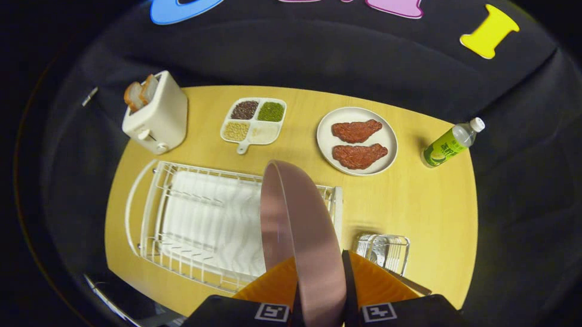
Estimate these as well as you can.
Camera distance of the wooden table at (x=433, y=219), in millimeters?
353 millimetres.

what depth is the pink plate at (x=302, y=237) at
Answer in millimeters.
91 millimetres.

Find the depth of the green bottle at (x=452, y=142). Answer in millimeters.
308 millimetres.

Which one is deeper in the image, pixel (x=276, y=55) or pixel (x=201, y=290)?
Pixel (x=276, y=55).

Depth of pixel (x=427, y=80) from the viewer, in millimeters?
462 millimetres.

please estimate depth for pixel (x=476, y=202)
Answer in millimeters.
349 millimetres.

Say how far the green bottle at (x=452, y=142) is from the pink plate at (x=302, y=237). Answer in millimeters.
406 millimetres.

